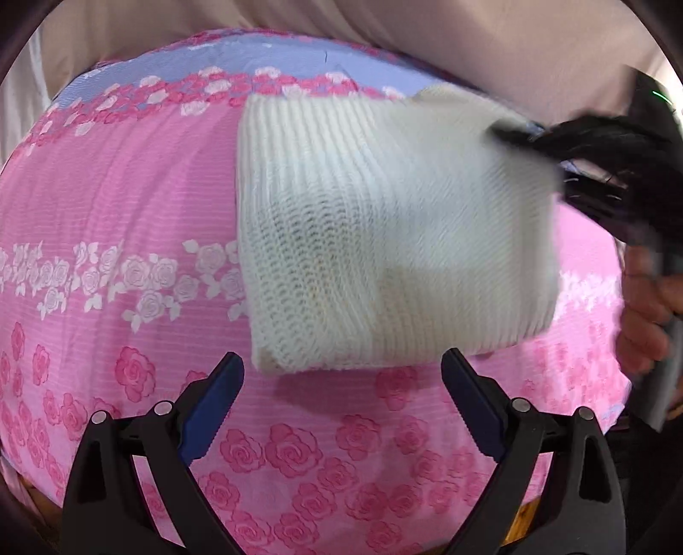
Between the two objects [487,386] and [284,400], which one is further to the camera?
[284,400]

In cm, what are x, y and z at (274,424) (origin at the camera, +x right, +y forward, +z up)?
(-4.5, 15.3, -9.9)

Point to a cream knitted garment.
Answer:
(384, 239)

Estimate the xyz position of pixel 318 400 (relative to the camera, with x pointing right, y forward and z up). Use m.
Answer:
(-0.015, 0.166, -0.085)

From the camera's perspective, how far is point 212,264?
0.18m

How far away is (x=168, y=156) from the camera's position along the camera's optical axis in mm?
200

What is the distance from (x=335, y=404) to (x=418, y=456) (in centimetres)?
8.5

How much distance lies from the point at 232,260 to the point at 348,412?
0.460 ft

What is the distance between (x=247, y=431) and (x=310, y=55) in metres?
0.53

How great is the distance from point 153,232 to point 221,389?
0.16 meters

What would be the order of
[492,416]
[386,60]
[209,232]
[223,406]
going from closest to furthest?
[492,416] → [223,406] → [209,232] → [386,60]

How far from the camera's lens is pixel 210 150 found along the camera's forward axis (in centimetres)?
21.3

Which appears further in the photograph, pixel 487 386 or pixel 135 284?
pixel 135 284

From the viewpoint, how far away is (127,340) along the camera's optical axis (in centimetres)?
14.1

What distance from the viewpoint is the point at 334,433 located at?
0.16 meters

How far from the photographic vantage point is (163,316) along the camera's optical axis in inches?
6.14

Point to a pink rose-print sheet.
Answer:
[119,214]

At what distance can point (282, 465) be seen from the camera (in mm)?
143

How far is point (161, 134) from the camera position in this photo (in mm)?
207
